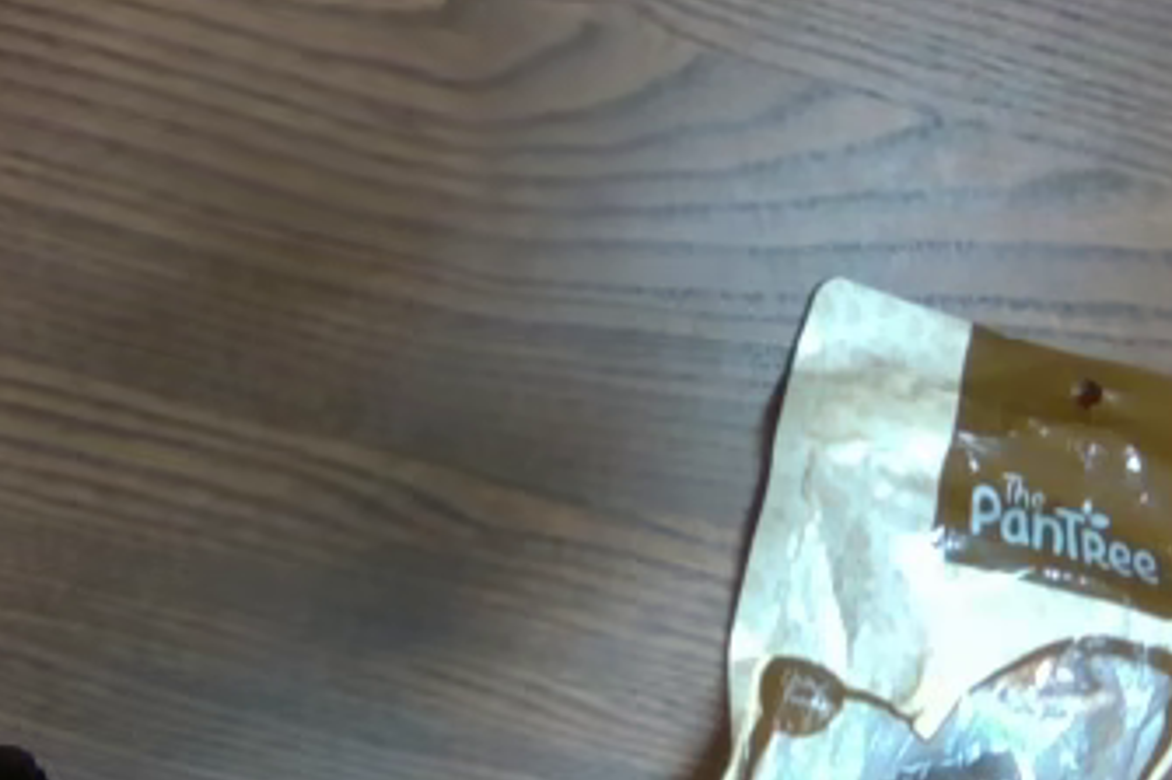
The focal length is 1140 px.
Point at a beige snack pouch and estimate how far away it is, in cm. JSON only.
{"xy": [1044, 526], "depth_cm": 29.0}
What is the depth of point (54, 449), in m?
0.295
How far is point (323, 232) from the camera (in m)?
0.292
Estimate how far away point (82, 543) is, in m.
0.299
